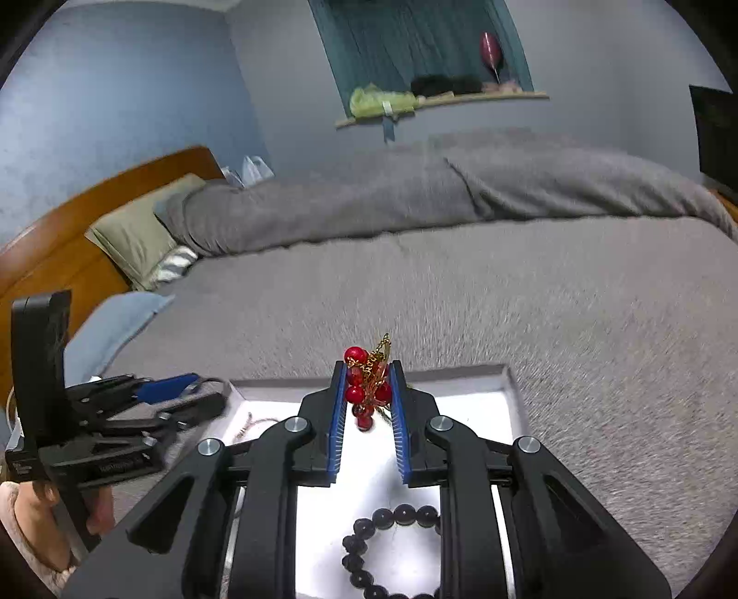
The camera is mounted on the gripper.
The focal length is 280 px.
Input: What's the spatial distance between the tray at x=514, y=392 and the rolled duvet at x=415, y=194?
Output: approx. 485mm
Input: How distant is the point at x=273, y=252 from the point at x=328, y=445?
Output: approx. 721mm
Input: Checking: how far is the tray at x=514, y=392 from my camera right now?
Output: approx. 181mm
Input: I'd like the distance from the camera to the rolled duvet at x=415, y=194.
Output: approx. 566mm
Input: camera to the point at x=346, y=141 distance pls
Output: approx. 1926mm
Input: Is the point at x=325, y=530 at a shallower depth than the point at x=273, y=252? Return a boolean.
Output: true
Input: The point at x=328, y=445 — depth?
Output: approx. 71mm
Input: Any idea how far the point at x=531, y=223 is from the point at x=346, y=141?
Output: approx. 1881mm
